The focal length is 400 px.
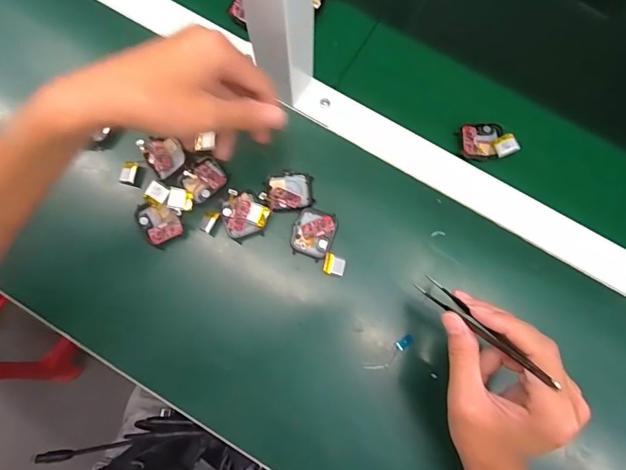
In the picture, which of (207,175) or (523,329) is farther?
(207,175)

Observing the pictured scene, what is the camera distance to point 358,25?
1.435 feet

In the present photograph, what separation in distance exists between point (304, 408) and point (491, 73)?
3.369ft

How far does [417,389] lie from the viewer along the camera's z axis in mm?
399

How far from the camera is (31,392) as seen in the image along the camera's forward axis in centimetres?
123.2

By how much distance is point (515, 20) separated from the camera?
0.97 meters

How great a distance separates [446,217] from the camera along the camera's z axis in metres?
0.64

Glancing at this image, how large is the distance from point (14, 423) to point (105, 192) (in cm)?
121.7

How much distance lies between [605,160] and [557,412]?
0.993 feet

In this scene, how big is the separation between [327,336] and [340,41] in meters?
0.31

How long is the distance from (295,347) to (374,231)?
13.04 inches

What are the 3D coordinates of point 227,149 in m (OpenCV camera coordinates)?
(-0.073, -0.073, 0.344)

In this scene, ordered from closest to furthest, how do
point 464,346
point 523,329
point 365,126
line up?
point 523,329, point 464,346, point 365,126

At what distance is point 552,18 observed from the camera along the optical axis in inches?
36.44

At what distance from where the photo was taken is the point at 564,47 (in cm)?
94.2

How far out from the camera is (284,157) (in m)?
0.65

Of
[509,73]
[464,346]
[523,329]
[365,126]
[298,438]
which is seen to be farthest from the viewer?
[509,73]

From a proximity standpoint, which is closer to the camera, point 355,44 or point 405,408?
point 405,408

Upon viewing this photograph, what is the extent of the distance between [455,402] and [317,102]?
299 mm

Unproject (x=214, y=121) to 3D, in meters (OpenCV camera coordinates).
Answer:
(-0.070, -0.081, 0.288)

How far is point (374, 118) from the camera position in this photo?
41.7 centimetres

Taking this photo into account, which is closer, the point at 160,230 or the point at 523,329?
the point at 523,329

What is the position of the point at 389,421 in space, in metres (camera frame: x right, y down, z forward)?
(0.073, 0.177, 0.382)
